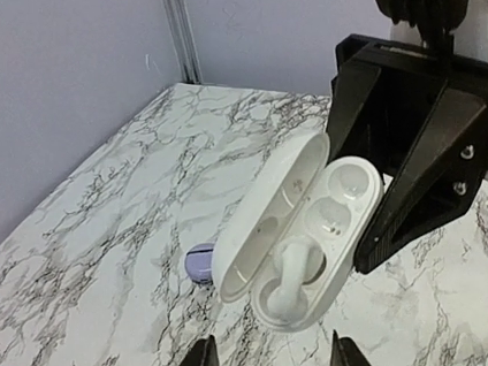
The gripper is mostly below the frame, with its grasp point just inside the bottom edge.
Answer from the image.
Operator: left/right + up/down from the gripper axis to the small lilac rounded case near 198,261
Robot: The sideways and vertical offset from the gripper's axis to the small lilac rounded case near 198,261 is 8.4 cm to the left and 20.2 cm down.
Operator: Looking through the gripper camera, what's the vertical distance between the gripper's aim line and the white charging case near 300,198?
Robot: Aligning the fingers with the white charging case near 300,198, as seen in the wrist camera, takes a vertical move of 1.8 cm up.
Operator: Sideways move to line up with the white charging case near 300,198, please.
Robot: For the fingers to line up with the white charging case near 300,198, the hand should shift 0.9 cm to the right.
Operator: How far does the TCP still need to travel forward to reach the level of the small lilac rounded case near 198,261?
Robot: The approach depth from the fingertips to the small lilac rounded case near 198,261 is about 27.5 cm.
